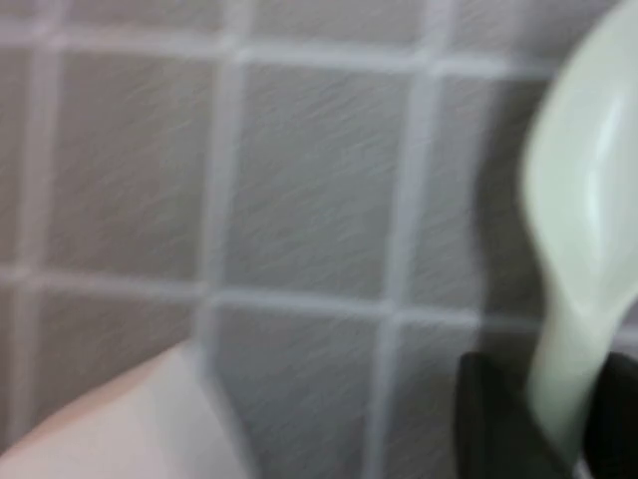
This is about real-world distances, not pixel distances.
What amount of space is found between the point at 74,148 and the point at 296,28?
53 millimetres

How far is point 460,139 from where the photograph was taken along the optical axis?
117 mm

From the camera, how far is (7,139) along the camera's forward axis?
0.128 m

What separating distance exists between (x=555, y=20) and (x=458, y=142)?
1.11 inches

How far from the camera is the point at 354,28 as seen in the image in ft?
0.383

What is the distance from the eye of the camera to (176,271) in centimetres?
12.8

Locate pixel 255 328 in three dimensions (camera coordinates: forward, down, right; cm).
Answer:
(13.0, 1.9, -1.4)

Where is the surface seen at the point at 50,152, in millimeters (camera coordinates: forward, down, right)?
(127, -19, -57)

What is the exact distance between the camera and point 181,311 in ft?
0.432

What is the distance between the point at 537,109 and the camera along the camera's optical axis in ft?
0.385

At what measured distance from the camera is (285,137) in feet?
0.396

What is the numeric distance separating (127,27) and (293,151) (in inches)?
1.66

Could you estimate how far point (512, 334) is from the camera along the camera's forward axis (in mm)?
124

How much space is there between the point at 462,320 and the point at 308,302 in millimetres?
32

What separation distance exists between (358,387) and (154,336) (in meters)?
0.047

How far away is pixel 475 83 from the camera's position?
4.55 inches

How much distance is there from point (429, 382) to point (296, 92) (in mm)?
66

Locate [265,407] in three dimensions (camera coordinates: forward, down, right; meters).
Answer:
(0.133, 0.037, -0.012)
